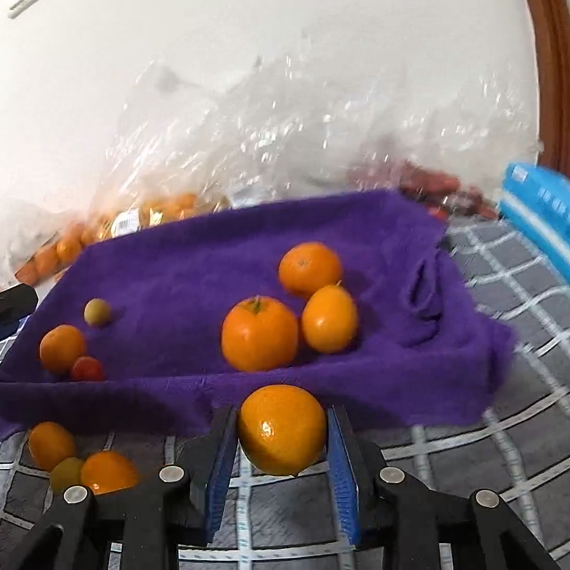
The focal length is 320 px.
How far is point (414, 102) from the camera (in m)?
0.335
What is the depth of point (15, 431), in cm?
17.5
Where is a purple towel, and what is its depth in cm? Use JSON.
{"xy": [192, 269], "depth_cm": 28.4}
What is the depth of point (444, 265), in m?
0.176
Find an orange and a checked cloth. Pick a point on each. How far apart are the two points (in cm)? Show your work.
Orange: pixel (281, 428), depth: about 9.9 cm
Checked cloth: pixel (538, 447), depth: about 11.0 cm
Offset in the image plane: about 12.4 cm
Depth offset = 11.0 - 9.9 = 1.1 cm
Straight-line distance = sqrt(offset in the image plane^2 + depth offset^2) = sqrt(12.4^2 + 1.1^2) = 12.4 cm
